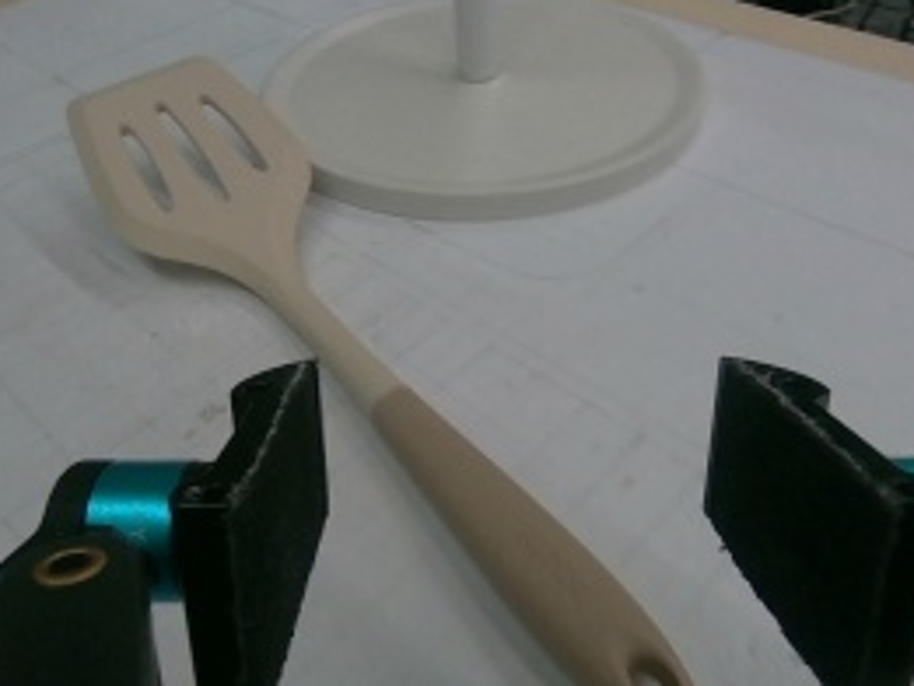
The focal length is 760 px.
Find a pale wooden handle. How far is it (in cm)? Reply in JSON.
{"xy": [586, 624], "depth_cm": 16.8}
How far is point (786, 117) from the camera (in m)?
0.341
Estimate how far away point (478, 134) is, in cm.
32.6
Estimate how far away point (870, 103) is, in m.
0.344
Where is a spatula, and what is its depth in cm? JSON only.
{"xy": [190, 155], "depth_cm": 30.0}
